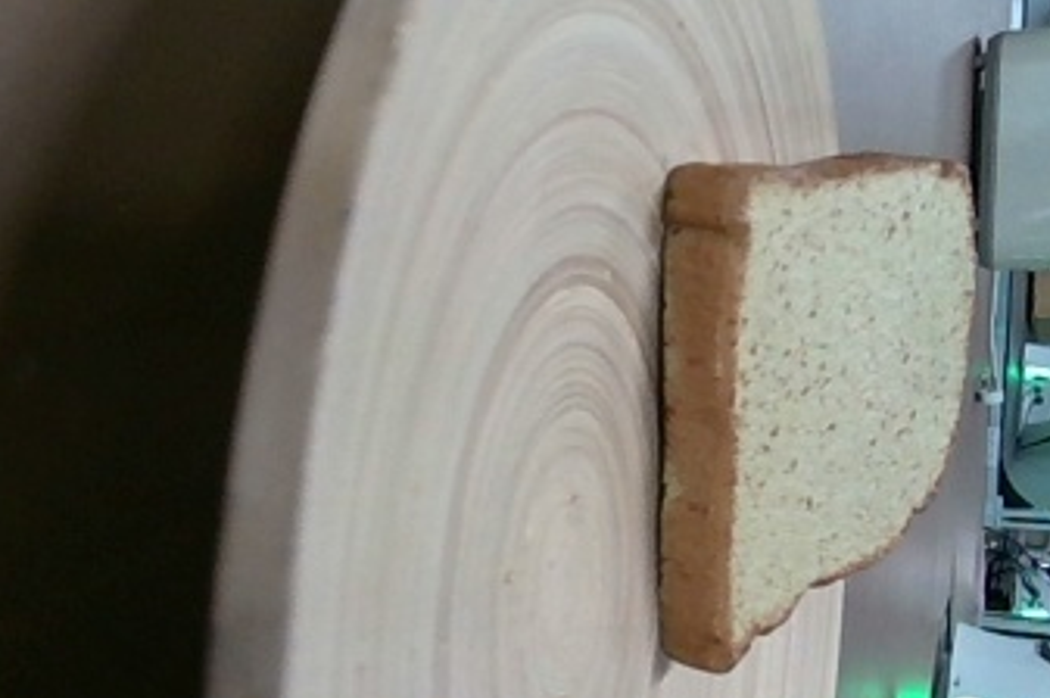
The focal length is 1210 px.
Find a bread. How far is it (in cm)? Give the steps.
Pixel: (820, 282)
Edges: (815, 585), (820, 161)
Size in pixels = sqrt((820 - 815)**2 + (585 - 161)**2) = 424 px
Physical size ~ 10.4 cm
Depth = focal length * physical size / size in pixels = 1210 * 10.4 / 424 = 29.7 cm
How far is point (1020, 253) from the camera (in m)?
1.24
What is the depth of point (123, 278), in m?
0.14
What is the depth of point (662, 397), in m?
0.27
